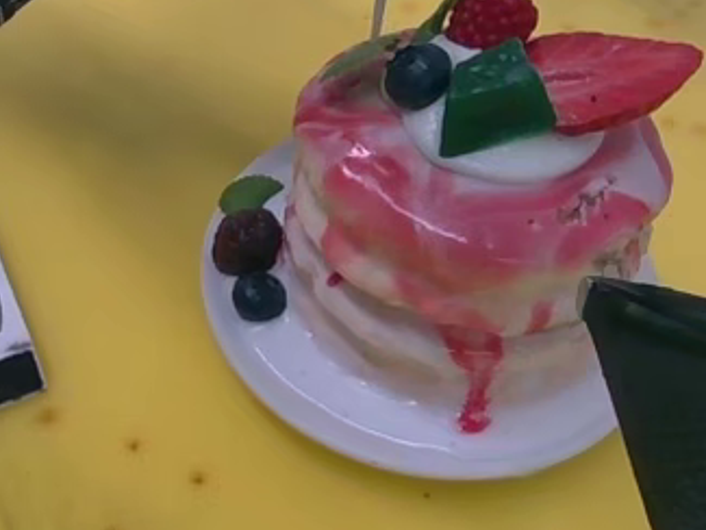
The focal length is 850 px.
The distance between the lens and the white plate at 279,370 is 8.3 inches.
Pixel 555,383 lies at roughly 8.1 inches from the camera.
The direct distance between pixel 350,116 and the white plate at 279,370 works out to 2.6 inches.
A string stretched from pixel 103,203 to pixel 604,66 would measure 5.8 inches.
Measured point to point, pixel 641,446 and pixel 555,383 are 4.4 inches apart.
Relative to the camera, pixel 641,446 sits at a depth of 3.8 inches.
